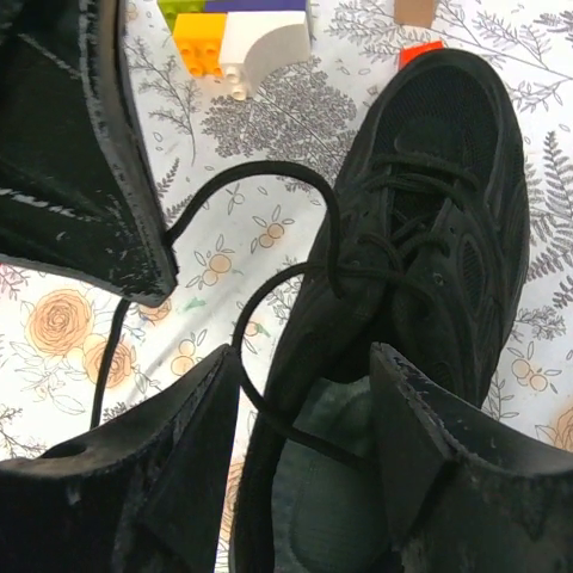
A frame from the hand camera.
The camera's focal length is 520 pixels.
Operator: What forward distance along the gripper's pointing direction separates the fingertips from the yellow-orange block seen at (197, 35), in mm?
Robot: 235
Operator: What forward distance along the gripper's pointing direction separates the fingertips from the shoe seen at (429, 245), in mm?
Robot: 46
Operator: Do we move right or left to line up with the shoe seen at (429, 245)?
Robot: right
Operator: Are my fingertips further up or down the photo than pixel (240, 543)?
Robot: up
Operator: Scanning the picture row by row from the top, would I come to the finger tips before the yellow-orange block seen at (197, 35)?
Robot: nope
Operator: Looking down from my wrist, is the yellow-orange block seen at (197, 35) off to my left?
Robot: yep
